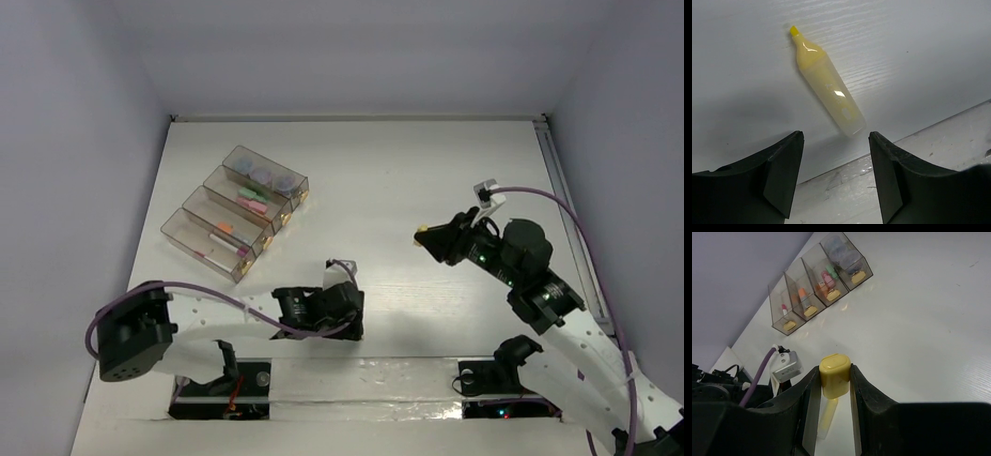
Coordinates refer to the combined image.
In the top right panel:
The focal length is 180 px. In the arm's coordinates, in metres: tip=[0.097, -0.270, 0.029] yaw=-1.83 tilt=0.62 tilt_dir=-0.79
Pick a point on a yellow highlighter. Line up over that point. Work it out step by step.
Yellow highlighter: at (830, 84)
Where the gripper would land: (828, 124)
Gap right in the image ≈ 0.001 m
Gap up in the image ≈ 0.039 m
Image right, in the arm's axes = (cos(yaw), sin(yaw)) = (cos(-1.83), sin(-1.83)) = (-0.256, -0.967)
Image up, in the arm's axes = (-sin(yaw), cos(yaw)) = (0.967, -0.256)
Move = gap right × image right + gap up × image up = 0.001 × (-0.256, -0.967) + 0.039 × (0.967, -0.256) = (0.037, -0.011) m
New position = tip + move = (0.097, -0.270) + (0.037, -0.011) = (0.134, -0.281) m
Distance to move = √(0.037² + (-0.011)²) = 0.039 m
Lined up before the move (within 0.02 m)? 0.039 ≥ 0.02, so no
